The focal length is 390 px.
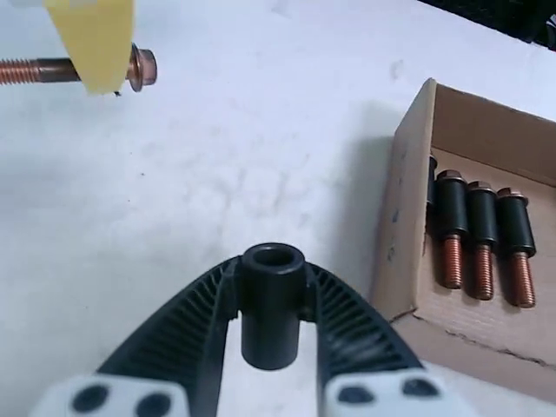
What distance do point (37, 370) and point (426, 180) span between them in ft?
0.641

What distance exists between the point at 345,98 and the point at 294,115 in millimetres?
47

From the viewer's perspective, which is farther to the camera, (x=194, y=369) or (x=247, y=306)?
(x=247, y=306)

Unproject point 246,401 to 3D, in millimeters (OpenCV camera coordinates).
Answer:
(-18, 87, 177)

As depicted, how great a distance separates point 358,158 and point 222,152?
91mm

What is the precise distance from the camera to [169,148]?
0.798ft

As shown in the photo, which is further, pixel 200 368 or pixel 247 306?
pixel 247 306

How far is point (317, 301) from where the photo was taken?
0.107m

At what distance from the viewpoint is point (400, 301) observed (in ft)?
0.551

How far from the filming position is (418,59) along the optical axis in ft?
1.121

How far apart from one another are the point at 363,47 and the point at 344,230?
0.185 m

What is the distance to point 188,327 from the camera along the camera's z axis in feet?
0.317

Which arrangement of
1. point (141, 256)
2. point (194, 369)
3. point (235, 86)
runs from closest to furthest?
point (194, 369) → point (141, 256) → point (235, 86)

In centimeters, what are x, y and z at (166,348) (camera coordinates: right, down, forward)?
(-2.7, 3.2, 8.9)

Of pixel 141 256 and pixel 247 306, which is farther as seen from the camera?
pixel 141 256

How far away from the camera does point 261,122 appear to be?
0.268m

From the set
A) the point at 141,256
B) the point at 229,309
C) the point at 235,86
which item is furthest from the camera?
the point at 235,86

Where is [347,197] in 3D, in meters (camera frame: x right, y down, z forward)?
(0.039, -0.007, 0.248)

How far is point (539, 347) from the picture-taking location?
0.712 ft

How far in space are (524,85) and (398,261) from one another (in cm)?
26.7

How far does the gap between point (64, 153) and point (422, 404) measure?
0.747 ft

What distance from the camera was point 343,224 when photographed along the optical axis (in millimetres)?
237

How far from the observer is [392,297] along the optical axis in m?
0.179
